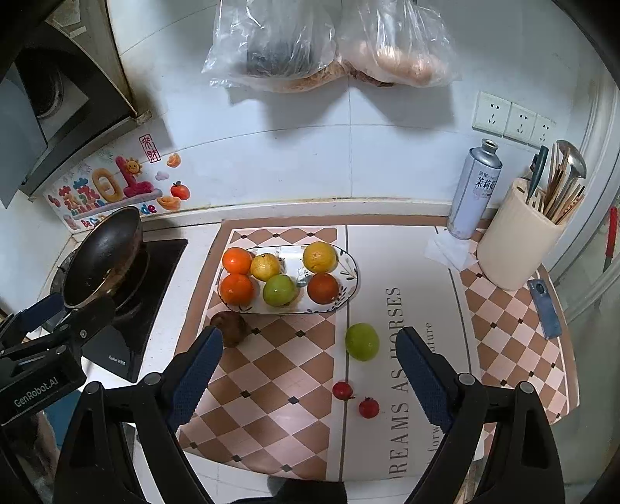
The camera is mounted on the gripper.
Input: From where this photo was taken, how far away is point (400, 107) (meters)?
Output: 0.35 m.
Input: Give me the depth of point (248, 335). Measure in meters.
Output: 0.41 m.
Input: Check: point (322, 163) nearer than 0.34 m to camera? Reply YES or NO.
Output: NO.
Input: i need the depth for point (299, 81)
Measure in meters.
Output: 0.30 m.
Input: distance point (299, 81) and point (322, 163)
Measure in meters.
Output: 0.20 m.
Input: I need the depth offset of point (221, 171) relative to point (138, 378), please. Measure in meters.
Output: 0.14 m.
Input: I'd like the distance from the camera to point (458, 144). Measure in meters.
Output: 0.39 m.
